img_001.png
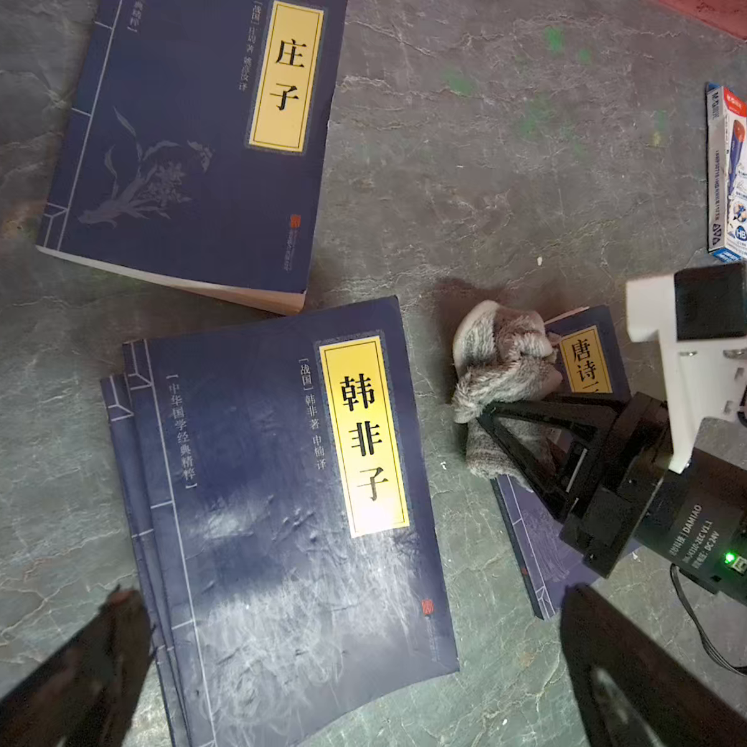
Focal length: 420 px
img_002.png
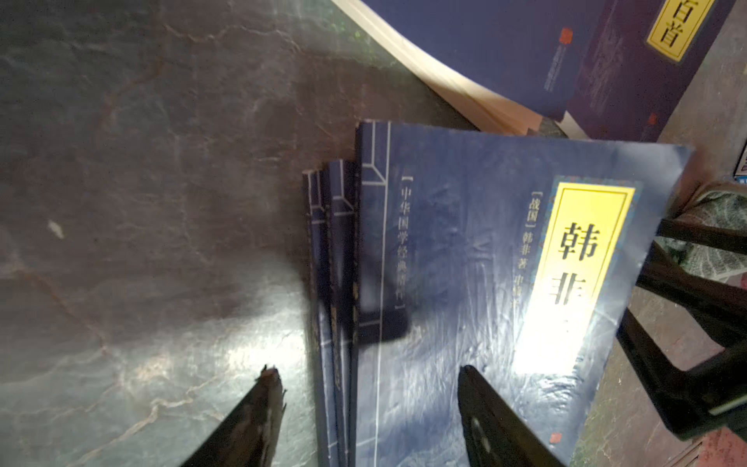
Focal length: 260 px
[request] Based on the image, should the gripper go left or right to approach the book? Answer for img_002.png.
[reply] right
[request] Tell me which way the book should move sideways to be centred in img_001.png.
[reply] right
